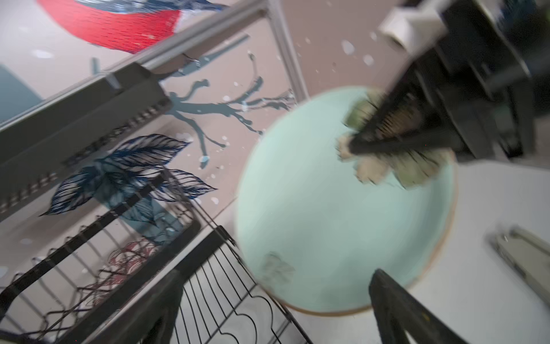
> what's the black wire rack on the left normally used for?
A rack like that is normally used to hold dishes while they drain and dry.
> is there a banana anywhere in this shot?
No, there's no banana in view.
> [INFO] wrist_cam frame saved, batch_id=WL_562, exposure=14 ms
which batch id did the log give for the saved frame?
The log gives the batch id as WL_562.
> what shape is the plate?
The plate is round, though it looks oval at this angle.
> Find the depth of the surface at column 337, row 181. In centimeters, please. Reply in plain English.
About 18 cm.
